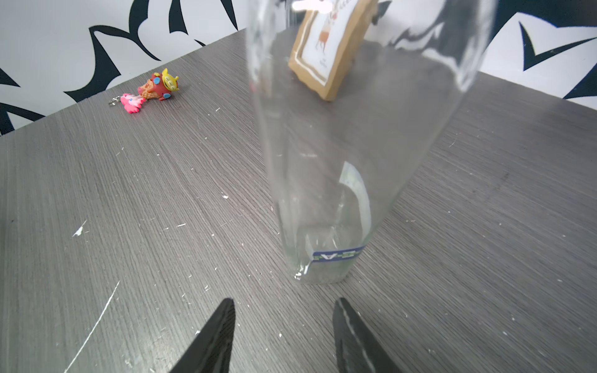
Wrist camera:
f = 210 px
TCP correction for the small colourful toy at (160,86) = left: 24 centimetres, up: 7 centimetres
